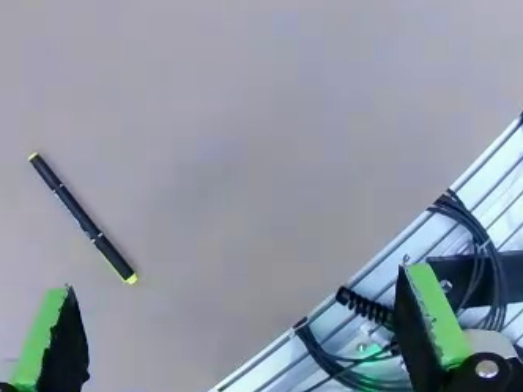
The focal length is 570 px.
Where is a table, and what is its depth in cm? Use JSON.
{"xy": [244, 79], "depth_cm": 43.0}
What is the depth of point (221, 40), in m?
0.429
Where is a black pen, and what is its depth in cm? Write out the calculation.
Position in the image: (84, 221)
Endpoints: (31, 155), (135, 282)
Size in pixels = sqrt((135 - 31)^2 + (282 - 155)^2) = 164 px
Physical size: about 13.4 cm
Depth = focal length * physical size / size in pixels = 570 * 13.4 / 164 = 46.6 cm
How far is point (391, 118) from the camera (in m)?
0.420
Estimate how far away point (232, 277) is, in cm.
45.0
